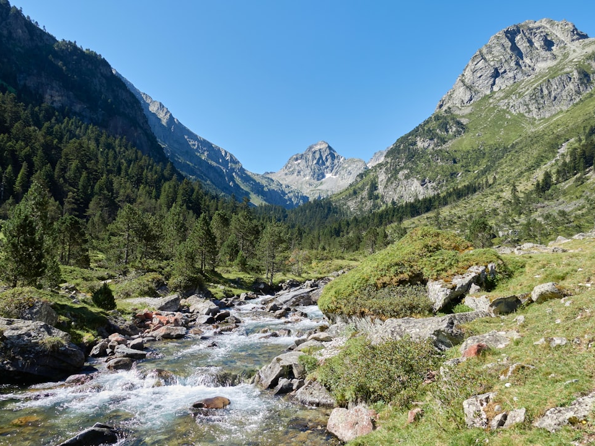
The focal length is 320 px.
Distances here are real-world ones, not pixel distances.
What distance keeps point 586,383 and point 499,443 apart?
9.44 feet

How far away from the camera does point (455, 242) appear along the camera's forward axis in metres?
26.0

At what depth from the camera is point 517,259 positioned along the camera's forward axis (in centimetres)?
2195

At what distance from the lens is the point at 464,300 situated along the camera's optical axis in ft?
65.7

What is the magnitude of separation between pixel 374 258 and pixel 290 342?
37.5 feet

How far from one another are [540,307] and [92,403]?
77.7ft

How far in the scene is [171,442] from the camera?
13.6 meters

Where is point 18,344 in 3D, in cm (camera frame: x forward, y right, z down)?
(2037, -1796, 786)

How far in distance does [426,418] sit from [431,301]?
11382mm

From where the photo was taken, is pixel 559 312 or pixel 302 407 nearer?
pixel 559 312

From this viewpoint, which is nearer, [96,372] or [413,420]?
[413,420]

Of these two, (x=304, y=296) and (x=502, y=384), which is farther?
(x=304, y=296)

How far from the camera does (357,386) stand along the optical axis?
1431cm

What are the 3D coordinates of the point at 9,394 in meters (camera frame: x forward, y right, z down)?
(18.19, -16.54, 9.91)

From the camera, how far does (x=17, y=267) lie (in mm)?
31384

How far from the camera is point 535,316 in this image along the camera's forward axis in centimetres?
1418

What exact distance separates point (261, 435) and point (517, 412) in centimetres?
1028

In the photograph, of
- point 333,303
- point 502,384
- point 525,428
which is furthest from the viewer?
point 333,303

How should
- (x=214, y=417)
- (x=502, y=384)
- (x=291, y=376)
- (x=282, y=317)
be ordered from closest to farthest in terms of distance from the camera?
(x=502, y=384)
(x=214, y=417)
(x=291, y=376)
(x=282, y=317)

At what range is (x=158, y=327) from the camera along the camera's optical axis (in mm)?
35123

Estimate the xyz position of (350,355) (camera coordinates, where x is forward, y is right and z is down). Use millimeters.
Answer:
(16091, 2654, 6683)

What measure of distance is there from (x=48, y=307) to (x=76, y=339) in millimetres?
3456

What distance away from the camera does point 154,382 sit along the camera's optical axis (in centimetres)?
2049
